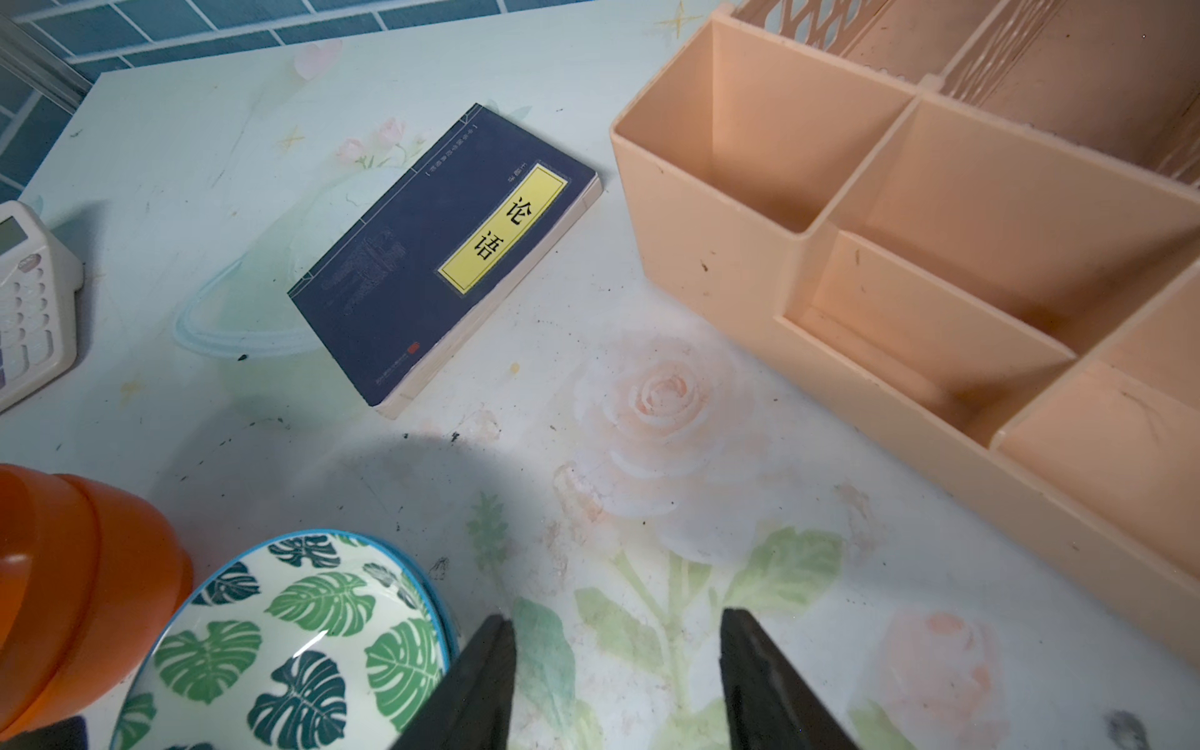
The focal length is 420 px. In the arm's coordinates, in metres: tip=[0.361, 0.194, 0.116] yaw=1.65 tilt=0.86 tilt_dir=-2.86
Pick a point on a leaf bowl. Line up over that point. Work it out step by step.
Leaf bowl: at (292, 650)
Going straight down, the gripper lands at: (659, 598)
Offset right in the picture ≈ -0.161 m
Offset up in the picture ≈ -0.022 m
Picture right, in the arm's axes = (cos(yaw), sin(yaw)) = (cos(1.65), sin(1.65)) = (-0.079, 0.997)
Picture up, in the arm's axes = (-sin(yaw), cos(yaw)) = (-0.997, -0.079)
Move = offset right · picture right + offset up · picture up = -0.161 · (-0.079, 0.997) + (-0.022) · (-0.997, -0.079) = (0.035, -0.159) m
New position = tip + move = (0.361, 0.194) + (0.035, -0.159) = (0.396, 0.035) m
Length of the move = √(0.035² + (-0.159)²) = 0.163 m
Already lined up (within 0.02 m)? 0.163 ≥ 0.02, so no
